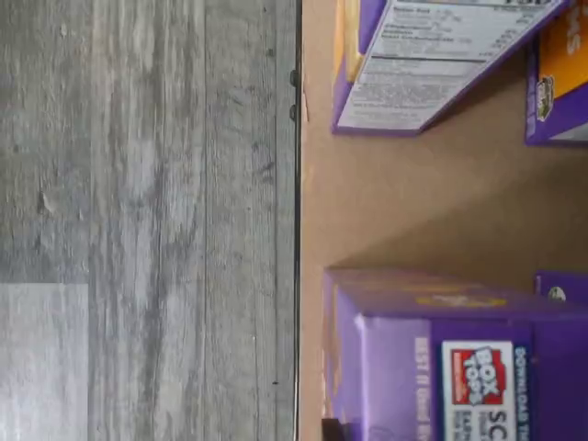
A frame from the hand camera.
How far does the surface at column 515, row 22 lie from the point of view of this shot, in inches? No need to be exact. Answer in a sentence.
The camera is separated from the surface at column 515, row 22 by 6 in.
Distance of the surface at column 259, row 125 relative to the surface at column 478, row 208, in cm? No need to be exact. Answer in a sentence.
Going straight from the surface at column 478, row 208 to the surface at column 259, row 125 covers 15 cm.
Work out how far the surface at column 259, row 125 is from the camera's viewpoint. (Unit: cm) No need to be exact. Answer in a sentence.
The depth of the surface at column 259, row 125 is 37 cm.
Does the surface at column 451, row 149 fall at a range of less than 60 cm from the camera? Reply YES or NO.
YES
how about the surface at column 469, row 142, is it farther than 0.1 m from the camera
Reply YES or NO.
YES
